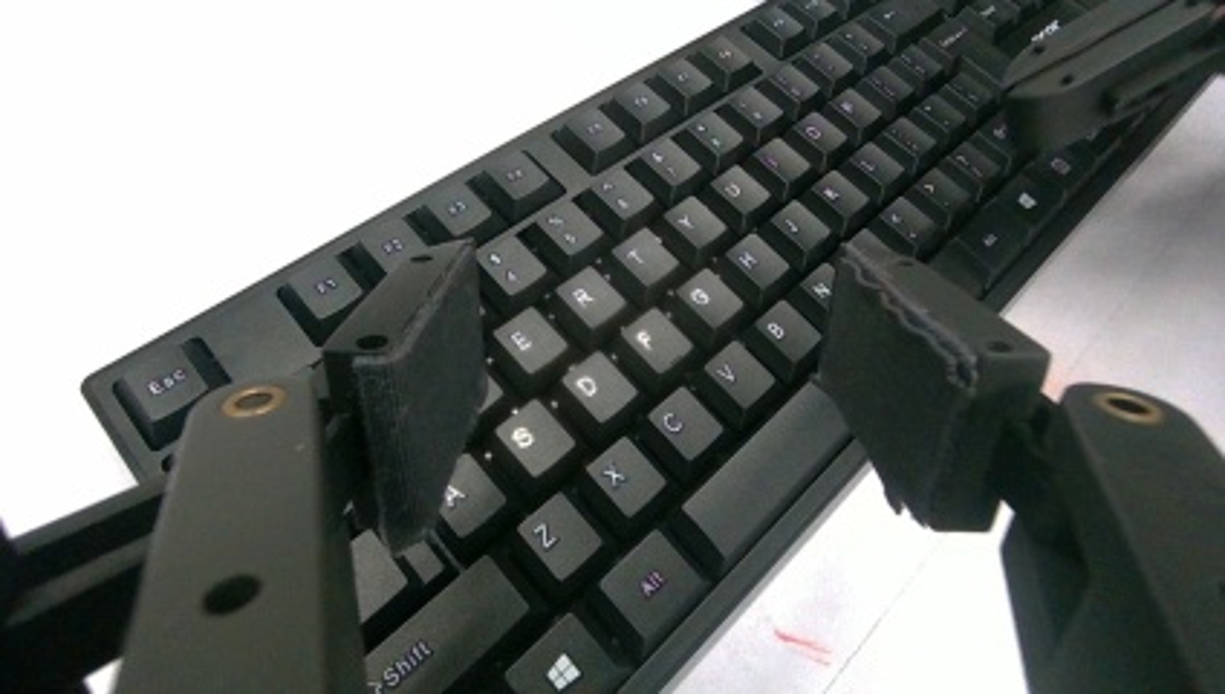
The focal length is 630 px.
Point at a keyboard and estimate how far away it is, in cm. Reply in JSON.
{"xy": [804, 137], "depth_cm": 19.3}
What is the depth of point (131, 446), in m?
0.13
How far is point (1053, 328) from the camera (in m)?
0.19
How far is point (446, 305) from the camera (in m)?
0.10
